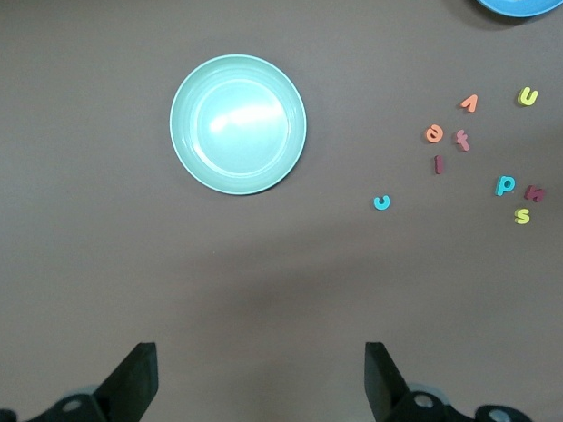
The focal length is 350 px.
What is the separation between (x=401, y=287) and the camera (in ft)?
1.890

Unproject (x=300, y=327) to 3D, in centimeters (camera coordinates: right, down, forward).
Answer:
(3.1, 19.3, 58.1)

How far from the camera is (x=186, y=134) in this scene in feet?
1.711

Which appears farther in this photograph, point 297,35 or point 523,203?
point 523,203

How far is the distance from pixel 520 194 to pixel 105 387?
0.634 metres

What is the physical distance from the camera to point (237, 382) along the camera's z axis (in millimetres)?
592

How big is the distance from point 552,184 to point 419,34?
320mm

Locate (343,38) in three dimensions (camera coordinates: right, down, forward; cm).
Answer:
(9.2, -25.5, 52.2)

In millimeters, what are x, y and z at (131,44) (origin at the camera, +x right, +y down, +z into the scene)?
(-220, -244, 516)

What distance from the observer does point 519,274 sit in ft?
1.897

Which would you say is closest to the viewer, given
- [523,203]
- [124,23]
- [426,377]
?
[124,23]

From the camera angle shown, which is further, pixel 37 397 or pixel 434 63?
pixel 37 397

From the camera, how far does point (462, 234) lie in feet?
1.859

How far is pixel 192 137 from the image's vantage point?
52.5 cm

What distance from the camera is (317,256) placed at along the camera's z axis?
56.6cm

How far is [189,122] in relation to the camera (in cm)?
52.1

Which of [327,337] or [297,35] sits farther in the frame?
[327,337]

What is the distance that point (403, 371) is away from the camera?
0.596 metres

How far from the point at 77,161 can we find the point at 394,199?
1.619 ft

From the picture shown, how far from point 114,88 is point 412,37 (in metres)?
0.450

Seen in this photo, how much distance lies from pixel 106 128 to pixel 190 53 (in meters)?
0.168

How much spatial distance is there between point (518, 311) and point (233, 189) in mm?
519

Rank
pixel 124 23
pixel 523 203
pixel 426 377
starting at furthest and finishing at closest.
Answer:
pixel 426 377 → pixel 523 203 → pixel 124 23
